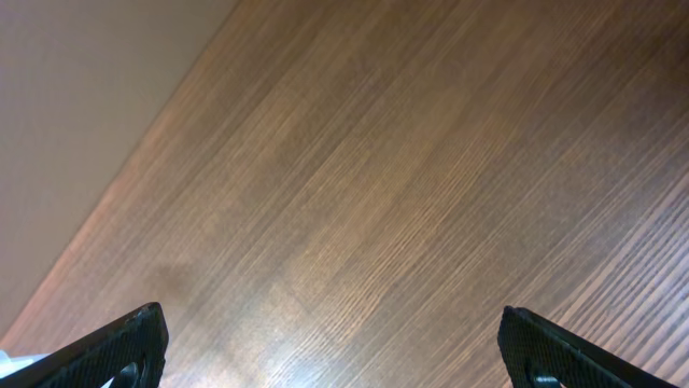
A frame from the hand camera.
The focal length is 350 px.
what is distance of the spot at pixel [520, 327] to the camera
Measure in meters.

0.086 meters

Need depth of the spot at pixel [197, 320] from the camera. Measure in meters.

0.400 meters

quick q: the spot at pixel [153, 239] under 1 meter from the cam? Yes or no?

Yes

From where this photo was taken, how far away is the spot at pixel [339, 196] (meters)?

0.370 meters

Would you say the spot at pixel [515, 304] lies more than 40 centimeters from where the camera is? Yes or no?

No

